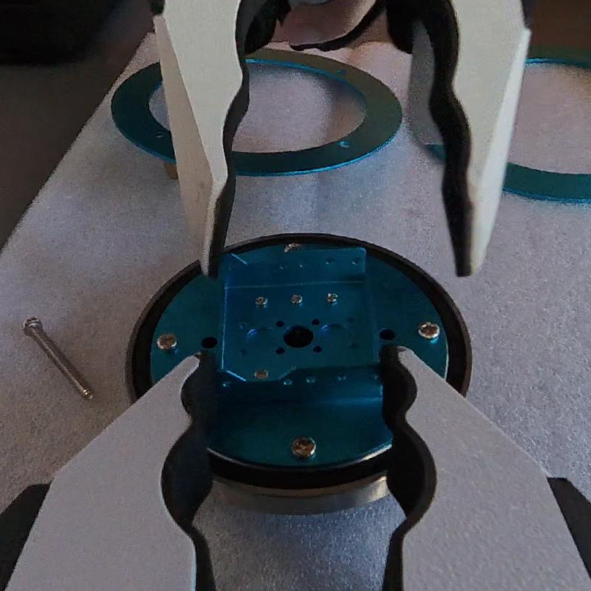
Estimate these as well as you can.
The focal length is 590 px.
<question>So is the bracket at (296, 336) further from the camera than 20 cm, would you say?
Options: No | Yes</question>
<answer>No</answer>
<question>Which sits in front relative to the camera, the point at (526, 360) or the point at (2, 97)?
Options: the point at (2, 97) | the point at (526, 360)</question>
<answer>the point at (526, 360)</answer>
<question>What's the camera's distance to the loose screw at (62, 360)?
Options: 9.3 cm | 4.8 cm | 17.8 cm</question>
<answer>17.8 cm</answer>
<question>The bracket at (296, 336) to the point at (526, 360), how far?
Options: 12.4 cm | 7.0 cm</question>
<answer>7.0 cm</answer>
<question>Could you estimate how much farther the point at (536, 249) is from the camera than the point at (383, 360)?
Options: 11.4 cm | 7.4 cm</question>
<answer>7.4 cm</answer>
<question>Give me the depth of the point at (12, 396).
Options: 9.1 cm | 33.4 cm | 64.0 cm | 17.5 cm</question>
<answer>17.5 cm</answer>
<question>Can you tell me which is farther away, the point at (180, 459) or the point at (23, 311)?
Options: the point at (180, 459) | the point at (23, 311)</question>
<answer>the point at (23, 311)</answer>
